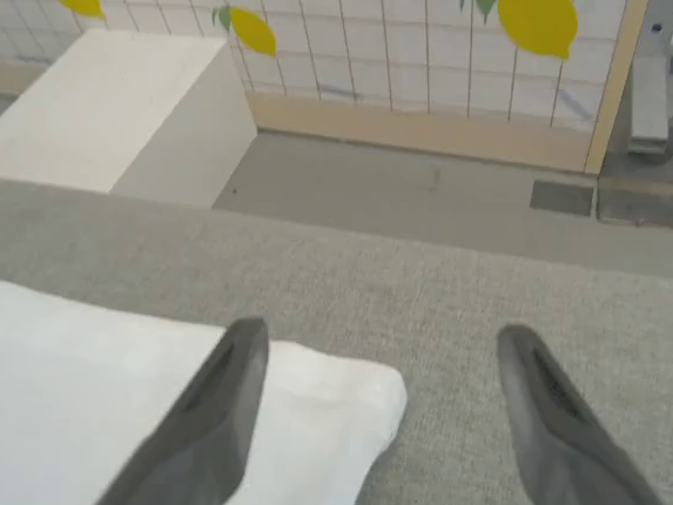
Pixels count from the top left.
Prompt: how far past the point at (66, 192) is the white box near (105, 112), depth-wise
A) 75.5 centimeters
B) 41.0 centimeters
C) 139.0 centimeters
Response: B

Prompt: Quick one: the point at (86, 230) or the point at (544, 103), which is farther out from the camera?
A) the point at (86, 230)
B) the point at (544, 103)
Response: B

Prompt: Distance between the white box near (105, 112) and the point at (544, 103) please
A) 107.6 centimeters
B) 51.5 centimeters
Response: B

